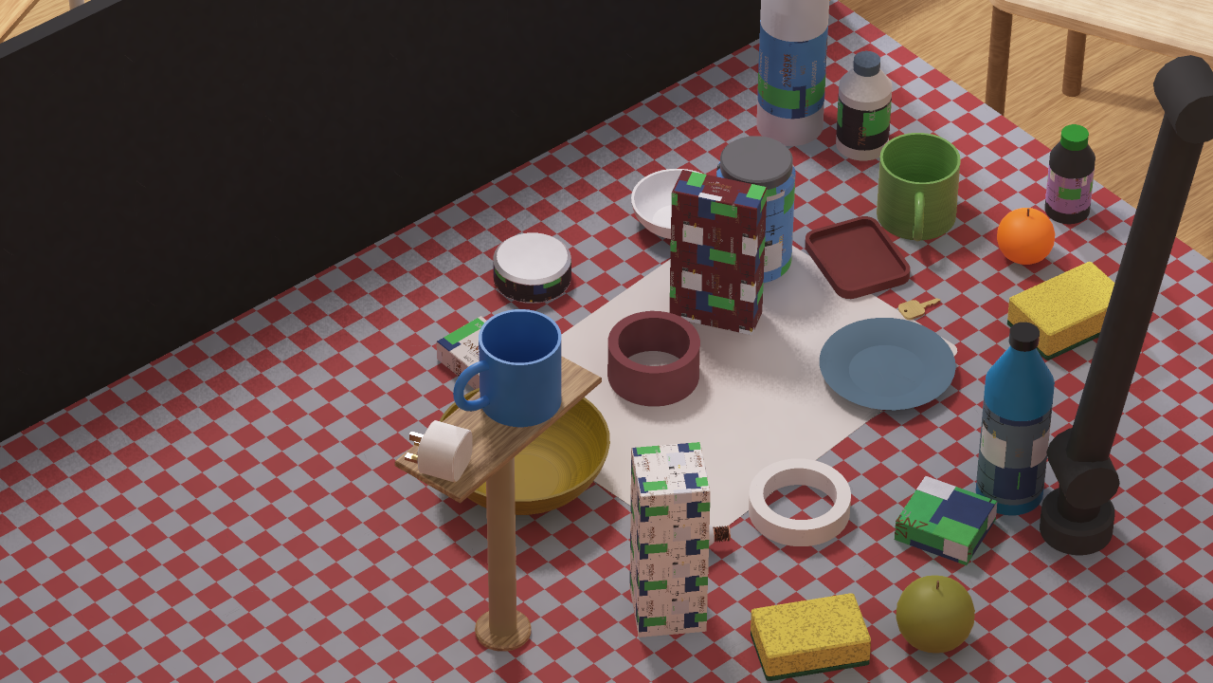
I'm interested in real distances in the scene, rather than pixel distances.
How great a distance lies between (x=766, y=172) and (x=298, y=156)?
1.673 ft

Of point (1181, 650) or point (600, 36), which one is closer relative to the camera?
point (1181, 650)

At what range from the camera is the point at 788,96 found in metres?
4.738

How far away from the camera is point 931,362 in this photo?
14.787 feet

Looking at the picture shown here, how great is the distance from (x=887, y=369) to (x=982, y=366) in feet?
0.337

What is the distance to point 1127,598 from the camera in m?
4.263

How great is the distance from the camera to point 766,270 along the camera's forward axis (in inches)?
180.83

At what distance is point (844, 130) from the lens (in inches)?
187.04

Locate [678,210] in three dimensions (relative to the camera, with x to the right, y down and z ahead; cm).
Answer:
(7.6, -13.9, 446.4)

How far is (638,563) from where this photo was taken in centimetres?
416.2

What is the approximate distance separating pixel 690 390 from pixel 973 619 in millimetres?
460

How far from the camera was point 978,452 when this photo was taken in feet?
14.494

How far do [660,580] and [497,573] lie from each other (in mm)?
162

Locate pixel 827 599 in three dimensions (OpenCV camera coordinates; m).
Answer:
(0.220, 0.256, 4.210)

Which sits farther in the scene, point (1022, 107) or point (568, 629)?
point (1022, 107)

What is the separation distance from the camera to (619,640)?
421.6 centimetres

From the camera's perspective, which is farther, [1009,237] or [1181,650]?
[1009,237]
